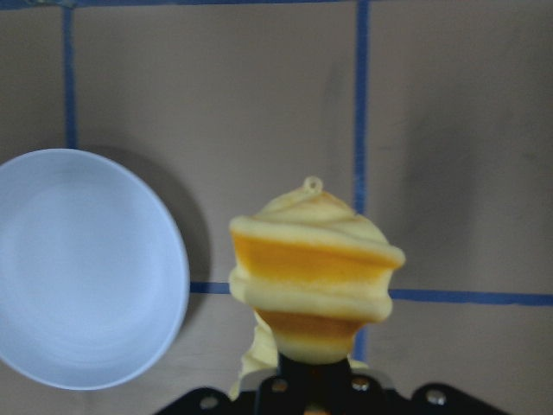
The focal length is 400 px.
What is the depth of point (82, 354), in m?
0.356
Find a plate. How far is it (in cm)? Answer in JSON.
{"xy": [95, 283], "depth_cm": 35.0}
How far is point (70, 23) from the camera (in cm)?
33.1
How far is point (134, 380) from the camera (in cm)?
35.8
